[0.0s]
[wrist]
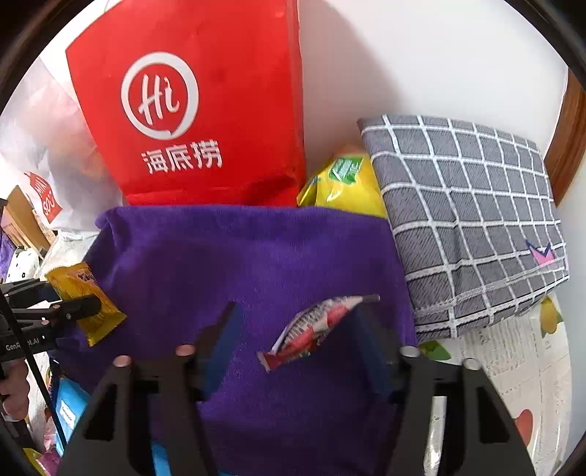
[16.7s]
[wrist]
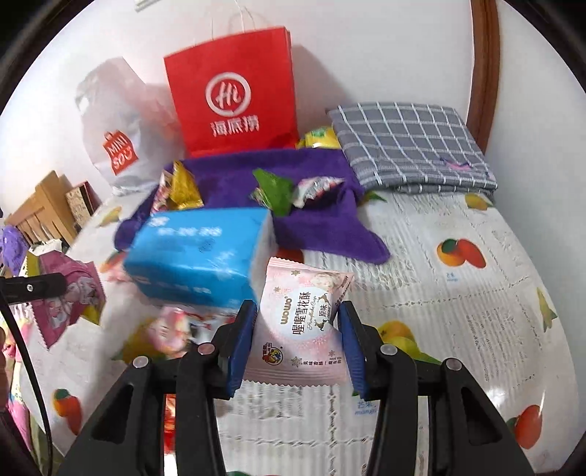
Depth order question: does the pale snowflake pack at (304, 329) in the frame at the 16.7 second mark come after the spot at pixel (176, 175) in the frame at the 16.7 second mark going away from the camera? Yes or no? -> no
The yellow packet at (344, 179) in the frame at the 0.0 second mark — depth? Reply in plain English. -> About 20.7 centimetres.
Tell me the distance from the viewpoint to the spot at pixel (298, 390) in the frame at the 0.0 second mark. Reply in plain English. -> 13.6 centimetres.
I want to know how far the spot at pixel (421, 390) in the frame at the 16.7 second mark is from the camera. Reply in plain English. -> Around 6.1 centimetres.
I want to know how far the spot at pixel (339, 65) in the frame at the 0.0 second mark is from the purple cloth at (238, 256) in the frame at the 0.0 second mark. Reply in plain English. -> They're about 24.5 centimetres apart.
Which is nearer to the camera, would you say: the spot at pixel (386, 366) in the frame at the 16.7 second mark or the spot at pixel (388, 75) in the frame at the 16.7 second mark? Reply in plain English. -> It's the spot at pixel (386, 366) in the frame at the 16.7 second mark.
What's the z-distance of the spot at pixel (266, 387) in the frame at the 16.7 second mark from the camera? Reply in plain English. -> The spot at pixel (266, 387) in the frame at the 16.7 second mark sits about 15.6 centimetres away.
